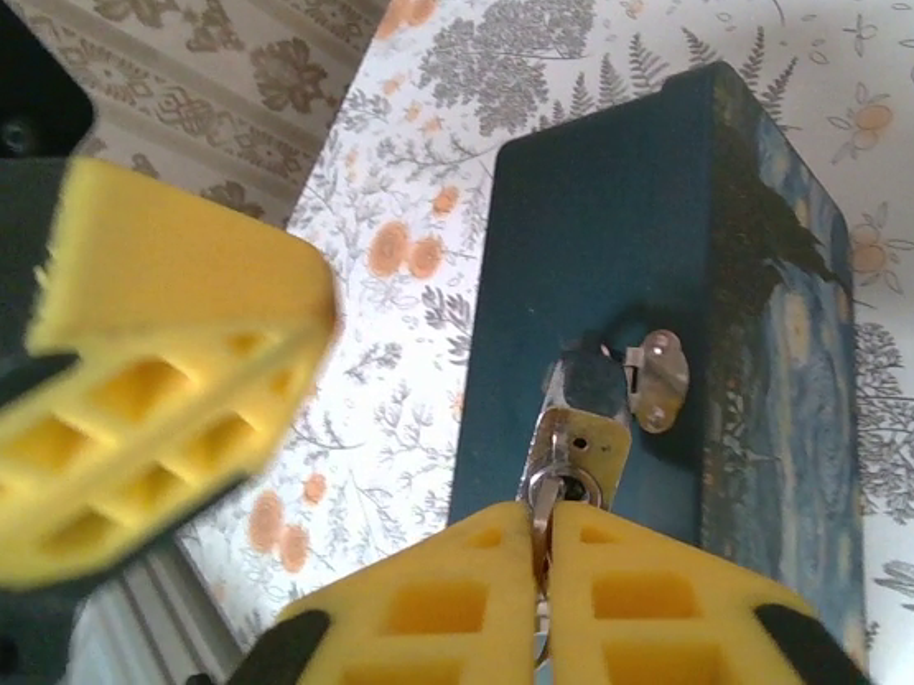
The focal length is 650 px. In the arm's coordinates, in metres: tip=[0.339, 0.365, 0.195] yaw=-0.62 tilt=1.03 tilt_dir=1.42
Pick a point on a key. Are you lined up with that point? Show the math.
Key: pixel (540, 509)
Going straight down, the gripper lands at: (728, 548)
Gap right in the picture ~ 0.005 m (as if seen from straight overhead; perspective puts the point's pixel left of the landing spot)
Gap up in the picture ~ 0.002 m
Picture right, in the arm's axes = (cos(yaw), sin(yaw)) = (cos(-0.62), sin(-0.62)) = (0.814, -0.581)
Picture up, in the arm's axes = (-sin(yaw), cos(yaw)) = (0.581, 0.814)
Move = gap right * picture right + gap up * picture up = 0.005 * (0.814, -0.581) + 0.002 * (0.581, 0.814) = (0.005, -0.001) m
New position = tip + move = (0.339, 0.365) + (0.005, -0.001) = (0.344, 0.364) m
Distance to move = sqrt(0.005**2 + (-0.001)**2) = 0.005 m
Lined up (within 0.02 m)? 0.005 < 0.02, so yes
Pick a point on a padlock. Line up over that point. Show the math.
Padlock: pixel (573, 455)
Going straight down, the gripper lands at: (728, 548)
Gap right in the picture ~ -0.001 m
Gap up in the picture ~ 0.013 m
Picture right, in the arm's axes = (cos(yaw), sin(yaw)) = (cos(-0.62), sin(-0.62)) = (0.814, -0.581)
Picture up, in the arm's axes = (-sin(yaw), cos(yaw)) = (0.581, 0.814)
Move = gap right * picture right + gap up * picture up = -0.001 * (0.814, -0.581) + 0.013 * (0.581, 0.814) = (0.007, 0.011) m
New position = tip + move = (0.339, 0.365) + (0.007, 0.011) = (0.346, 0.376) m
Distance to move = sqrt(0.007**2 + 0.011**2) = 0.013 m
Already lined up (within 0.02 m)? 0.013 < 0.02, so yes
